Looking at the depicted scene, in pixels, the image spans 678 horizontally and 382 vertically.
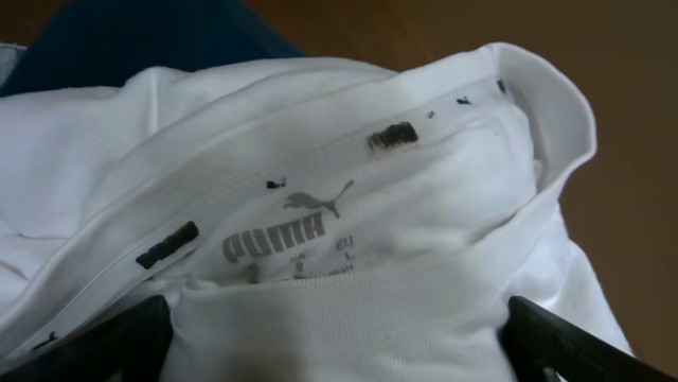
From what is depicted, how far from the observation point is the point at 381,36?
0.349 m

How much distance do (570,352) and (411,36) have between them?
37.8 cm

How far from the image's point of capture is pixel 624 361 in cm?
6.1

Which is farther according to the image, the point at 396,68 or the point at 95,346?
the point at 396,68

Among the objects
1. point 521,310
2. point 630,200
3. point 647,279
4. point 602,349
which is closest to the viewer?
point 602,349

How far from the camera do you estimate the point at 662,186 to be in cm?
34.7

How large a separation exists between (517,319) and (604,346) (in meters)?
0.023

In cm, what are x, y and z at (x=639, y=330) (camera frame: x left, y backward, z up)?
(-40.9, -46.4, -18.8)

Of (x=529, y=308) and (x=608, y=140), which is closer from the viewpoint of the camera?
(x=529, y=308)

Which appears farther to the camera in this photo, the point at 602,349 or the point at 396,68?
the point at 396,68

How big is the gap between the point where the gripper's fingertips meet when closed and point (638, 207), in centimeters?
42.8

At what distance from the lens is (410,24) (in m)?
0.385

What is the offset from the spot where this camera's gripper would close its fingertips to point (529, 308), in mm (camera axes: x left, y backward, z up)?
(-48, 11, 5)

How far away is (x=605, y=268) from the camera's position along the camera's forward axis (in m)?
0.435

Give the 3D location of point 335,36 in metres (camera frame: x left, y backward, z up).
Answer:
(0.004, -0.310, 0.141)

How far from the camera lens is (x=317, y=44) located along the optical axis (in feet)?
0.972

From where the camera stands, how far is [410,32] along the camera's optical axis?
1.261 ft

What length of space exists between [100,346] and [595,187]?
46.0 cm

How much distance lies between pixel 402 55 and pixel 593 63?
18.2 centimetres

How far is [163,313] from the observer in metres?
0.092

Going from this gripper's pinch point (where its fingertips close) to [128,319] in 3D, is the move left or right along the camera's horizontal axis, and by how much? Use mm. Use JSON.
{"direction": "left", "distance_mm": 47}

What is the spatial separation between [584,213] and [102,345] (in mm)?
480

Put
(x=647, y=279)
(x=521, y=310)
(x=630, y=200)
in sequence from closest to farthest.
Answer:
(x=521, y=310) < (x=630, y=200) < (x=647, y=279)

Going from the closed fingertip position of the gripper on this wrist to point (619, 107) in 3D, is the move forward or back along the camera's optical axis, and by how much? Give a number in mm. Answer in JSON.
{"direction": "forward", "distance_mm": 233}

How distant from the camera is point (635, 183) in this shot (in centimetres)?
35.8

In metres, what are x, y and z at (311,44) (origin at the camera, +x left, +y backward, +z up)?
(0.023, -0.293, 0.126)

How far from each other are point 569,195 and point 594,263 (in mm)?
109
